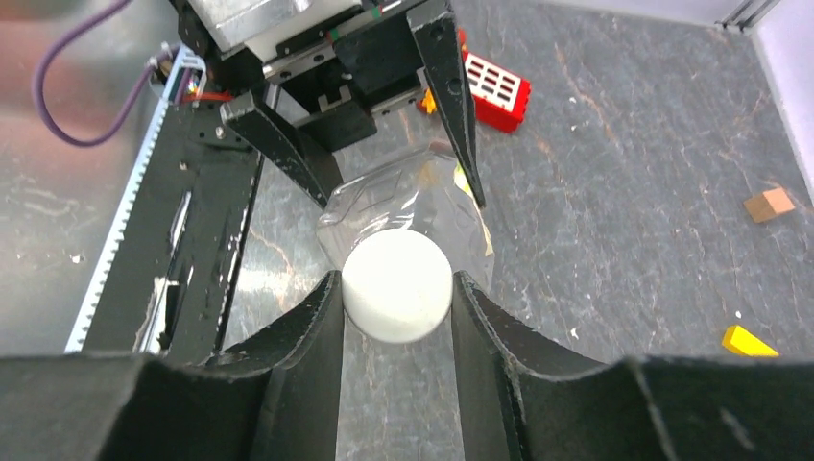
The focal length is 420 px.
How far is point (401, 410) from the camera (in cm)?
38.3
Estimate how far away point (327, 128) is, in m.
0.27
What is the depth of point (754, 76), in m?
0.62
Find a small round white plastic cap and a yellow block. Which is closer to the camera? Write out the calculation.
Small round white plastic cap: at (396, 271), depth: about 13.4 cm
Yellow block: at (741, 343), depth: about 43.7 cm
Compare the depths: 13.4 < 43.7
Answer: small round white plastic cap
